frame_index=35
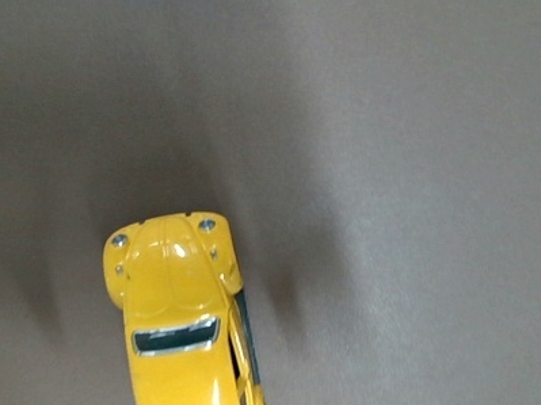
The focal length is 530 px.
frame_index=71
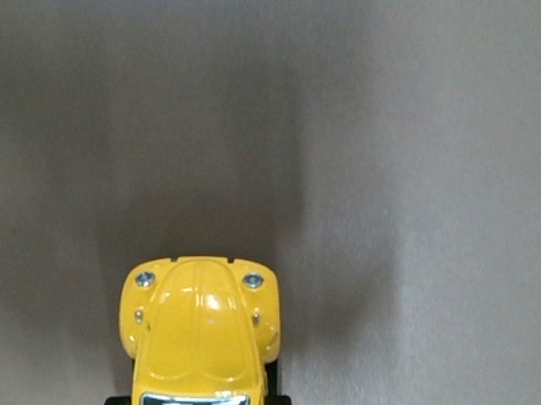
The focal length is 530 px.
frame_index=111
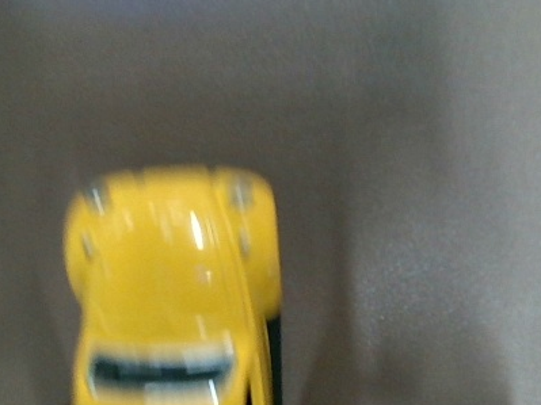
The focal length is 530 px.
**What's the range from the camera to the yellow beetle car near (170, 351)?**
10.2 cm

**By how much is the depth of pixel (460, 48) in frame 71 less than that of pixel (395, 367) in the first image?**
5.2 cm

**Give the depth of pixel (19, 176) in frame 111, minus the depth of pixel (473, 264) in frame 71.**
-3.4 cm

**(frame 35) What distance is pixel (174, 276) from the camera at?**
16.3 cm

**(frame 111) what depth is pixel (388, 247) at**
12.9 cm

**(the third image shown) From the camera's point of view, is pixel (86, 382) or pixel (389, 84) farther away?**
pixel (389, 84)

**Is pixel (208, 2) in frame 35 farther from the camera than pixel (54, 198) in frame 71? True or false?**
true

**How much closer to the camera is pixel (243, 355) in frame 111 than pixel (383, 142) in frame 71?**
5.8 cm

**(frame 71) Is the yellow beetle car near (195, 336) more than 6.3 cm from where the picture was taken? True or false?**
true

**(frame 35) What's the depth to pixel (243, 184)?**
19.9 cm

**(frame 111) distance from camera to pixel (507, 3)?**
12.2 cm

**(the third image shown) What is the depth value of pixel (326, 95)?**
12.6 cm

